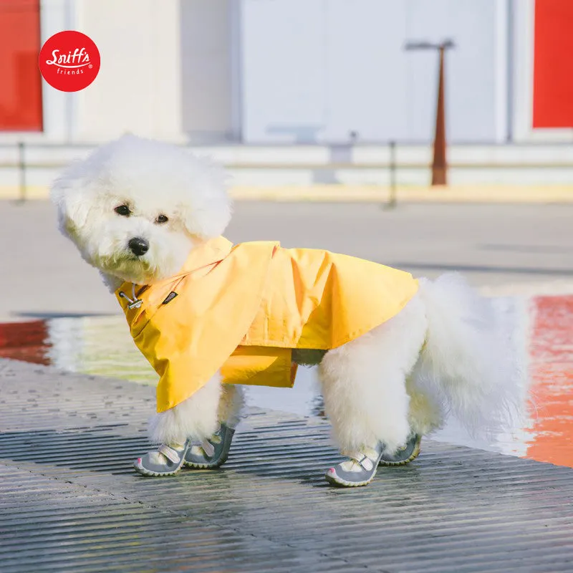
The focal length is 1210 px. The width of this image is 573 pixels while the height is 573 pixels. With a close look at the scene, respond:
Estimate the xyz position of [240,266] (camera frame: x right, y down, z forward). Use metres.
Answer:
(-0.17, -0.08, 4.51)

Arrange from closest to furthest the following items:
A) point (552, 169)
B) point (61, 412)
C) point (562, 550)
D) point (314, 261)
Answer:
point (562, 550)
point (314, 261)
point (61, 412)
point (552, 169)

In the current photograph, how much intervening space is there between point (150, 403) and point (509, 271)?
249 inches

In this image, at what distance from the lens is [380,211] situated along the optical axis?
61.6ft

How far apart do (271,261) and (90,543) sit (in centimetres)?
124

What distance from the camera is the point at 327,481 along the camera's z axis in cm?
461

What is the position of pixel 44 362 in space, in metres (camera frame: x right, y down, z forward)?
(-1.47, 0.46, 7.32)

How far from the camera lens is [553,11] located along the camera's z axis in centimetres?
2252

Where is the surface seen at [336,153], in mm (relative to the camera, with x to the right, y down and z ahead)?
(948, -2493, 22672)

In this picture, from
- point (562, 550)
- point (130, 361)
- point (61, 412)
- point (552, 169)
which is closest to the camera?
point (562, 550)

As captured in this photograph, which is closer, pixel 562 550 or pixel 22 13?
pixel 562 550

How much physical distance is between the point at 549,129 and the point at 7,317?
51.5 ft

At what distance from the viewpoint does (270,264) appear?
14.8 feet

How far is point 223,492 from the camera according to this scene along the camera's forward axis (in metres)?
4.50

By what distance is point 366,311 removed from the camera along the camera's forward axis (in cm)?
439

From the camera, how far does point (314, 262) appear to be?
449 centimetres

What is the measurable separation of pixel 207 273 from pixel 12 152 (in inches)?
749

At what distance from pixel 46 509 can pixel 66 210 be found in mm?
1071

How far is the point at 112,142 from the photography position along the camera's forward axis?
459 centimetres

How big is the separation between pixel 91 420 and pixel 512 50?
60.2 feet

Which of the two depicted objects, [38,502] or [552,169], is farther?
[552,169]

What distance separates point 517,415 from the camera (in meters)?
4.81
